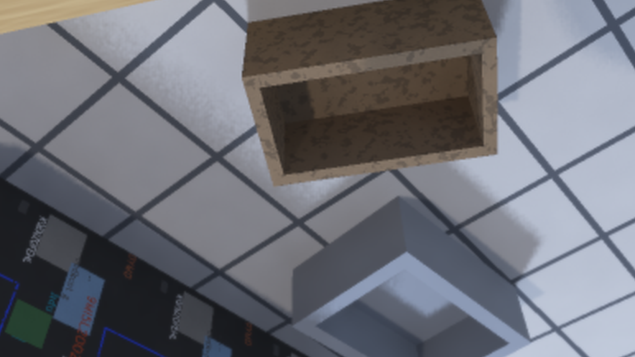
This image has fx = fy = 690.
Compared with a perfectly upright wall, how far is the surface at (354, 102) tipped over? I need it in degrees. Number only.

89

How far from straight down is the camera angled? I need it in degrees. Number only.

41

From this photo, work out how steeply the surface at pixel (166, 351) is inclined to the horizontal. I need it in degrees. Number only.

90

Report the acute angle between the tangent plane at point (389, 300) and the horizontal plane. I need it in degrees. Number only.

0

